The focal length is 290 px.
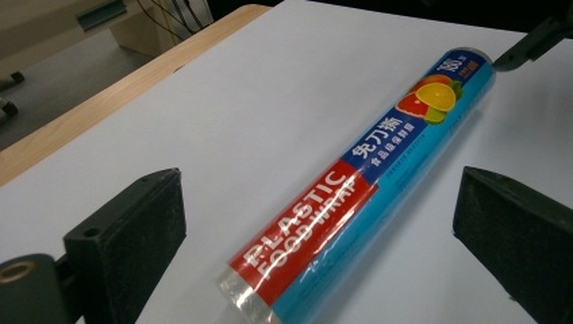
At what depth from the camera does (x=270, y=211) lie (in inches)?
9.60

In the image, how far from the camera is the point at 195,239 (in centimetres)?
23.3

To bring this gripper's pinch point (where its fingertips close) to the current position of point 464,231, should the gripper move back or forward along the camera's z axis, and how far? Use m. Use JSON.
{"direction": "back", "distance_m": 0.022}

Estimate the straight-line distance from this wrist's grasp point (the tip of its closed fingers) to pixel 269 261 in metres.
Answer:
0.070

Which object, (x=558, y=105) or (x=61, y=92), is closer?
(x=558, y=105)

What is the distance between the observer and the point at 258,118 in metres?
0.322

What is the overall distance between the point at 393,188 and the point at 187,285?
161mm

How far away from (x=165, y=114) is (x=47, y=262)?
309mm

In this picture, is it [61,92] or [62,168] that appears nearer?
[62,168]

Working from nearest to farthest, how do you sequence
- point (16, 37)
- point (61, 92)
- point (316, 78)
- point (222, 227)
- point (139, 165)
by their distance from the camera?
1. point (222, 227)
2. point (139, 165)
3. point (316, 78)
4. point (16, 37)
5. point (61, 92)

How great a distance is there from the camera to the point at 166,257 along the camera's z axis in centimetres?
8.2

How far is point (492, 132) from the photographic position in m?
0.278

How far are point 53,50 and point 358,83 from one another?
125.2cm

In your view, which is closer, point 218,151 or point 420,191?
point 420,191

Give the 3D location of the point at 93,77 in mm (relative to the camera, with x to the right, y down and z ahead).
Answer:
(-991, -436, 1496)

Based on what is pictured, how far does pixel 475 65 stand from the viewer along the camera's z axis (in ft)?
0.847

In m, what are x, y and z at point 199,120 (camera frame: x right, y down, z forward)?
(-0.098, -0.046, 0.328)

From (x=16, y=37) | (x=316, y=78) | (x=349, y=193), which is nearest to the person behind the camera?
(x=349, y=193)

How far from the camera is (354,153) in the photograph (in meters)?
0.204

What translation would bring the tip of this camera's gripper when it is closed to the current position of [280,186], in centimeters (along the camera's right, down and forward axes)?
(-1.5, 1.4, 14.5)

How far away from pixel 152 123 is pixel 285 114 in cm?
15.2

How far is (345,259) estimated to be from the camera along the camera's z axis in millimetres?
174

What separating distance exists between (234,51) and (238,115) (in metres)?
0.145

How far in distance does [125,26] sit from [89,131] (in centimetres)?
151.3

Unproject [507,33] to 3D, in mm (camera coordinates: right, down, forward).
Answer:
(297, -174, 392)

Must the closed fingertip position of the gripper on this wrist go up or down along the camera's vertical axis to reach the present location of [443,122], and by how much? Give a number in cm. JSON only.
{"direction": "up", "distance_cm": 3.8}

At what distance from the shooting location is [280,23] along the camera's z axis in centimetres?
47.1
